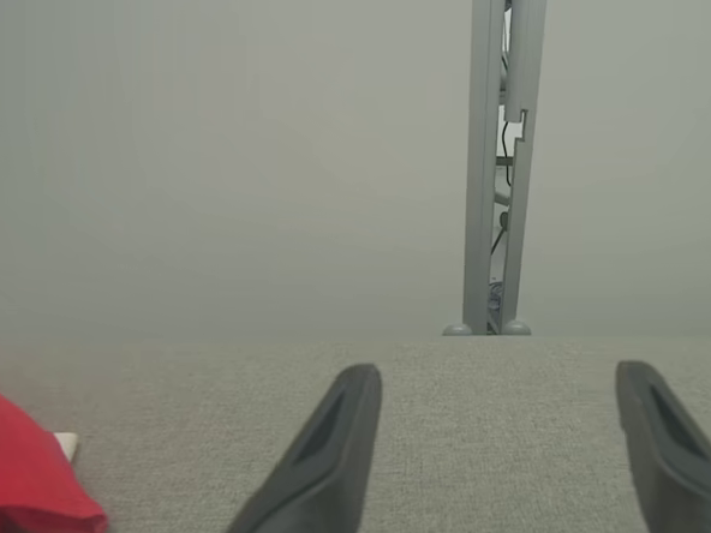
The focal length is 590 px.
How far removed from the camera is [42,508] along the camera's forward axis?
0.816ft

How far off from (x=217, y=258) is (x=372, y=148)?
21.9 cm

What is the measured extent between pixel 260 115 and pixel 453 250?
0.248m

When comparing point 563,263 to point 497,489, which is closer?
point 497,489

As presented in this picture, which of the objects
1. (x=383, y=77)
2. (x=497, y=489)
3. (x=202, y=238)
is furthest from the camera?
(x=202, y=238)

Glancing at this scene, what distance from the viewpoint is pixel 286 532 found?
0.236 feet

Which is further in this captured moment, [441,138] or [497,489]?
[441,138]

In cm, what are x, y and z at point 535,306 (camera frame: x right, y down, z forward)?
(22.4, 4.9, 72.3)

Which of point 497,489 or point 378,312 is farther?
point 378,312

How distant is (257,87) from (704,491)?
0.646m

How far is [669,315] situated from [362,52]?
1.582ft

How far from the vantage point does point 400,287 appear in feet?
2.366

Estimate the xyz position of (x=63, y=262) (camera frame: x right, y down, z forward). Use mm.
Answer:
(-319, -1, 755)

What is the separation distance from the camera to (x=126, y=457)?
0.320 m

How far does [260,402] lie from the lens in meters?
0.364

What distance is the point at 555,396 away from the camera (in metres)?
0.343

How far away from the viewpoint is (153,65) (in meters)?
0.667

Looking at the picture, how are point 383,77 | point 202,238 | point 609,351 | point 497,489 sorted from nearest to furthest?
point 497,489, point 609,351, point 383,77, point 202,238

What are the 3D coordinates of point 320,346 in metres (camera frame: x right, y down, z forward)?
(-0.025, 0.058, 0.444)

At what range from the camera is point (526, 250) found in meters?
0.699

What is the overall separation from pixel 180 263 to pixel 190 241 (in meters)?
0.030

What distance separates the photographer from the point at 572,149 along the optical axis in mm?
650

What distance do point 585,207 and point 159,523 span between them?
1.851 feet
